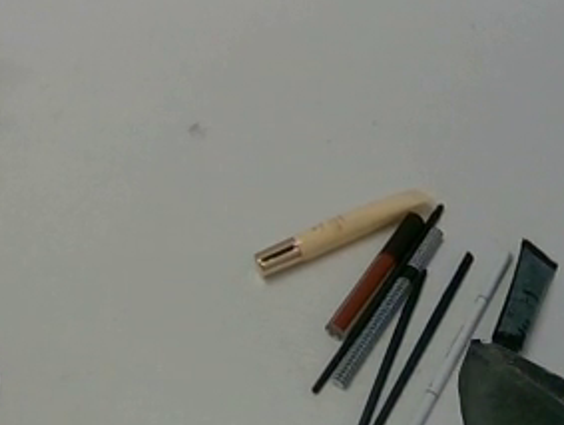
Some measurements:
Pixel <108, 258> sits 55.9 centimeters from the camera.
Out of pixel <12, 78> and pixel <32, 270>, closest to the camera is pixel <32, 270>.
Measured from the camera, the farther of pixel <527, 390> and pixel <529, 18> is pixel <529, 18>.
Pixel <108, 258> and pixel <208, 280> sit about 7.9 centimeters from each other.
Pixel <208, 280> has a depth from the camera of 53.6 centimeters.
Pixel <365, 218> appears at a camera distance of 53.6 centimeters.
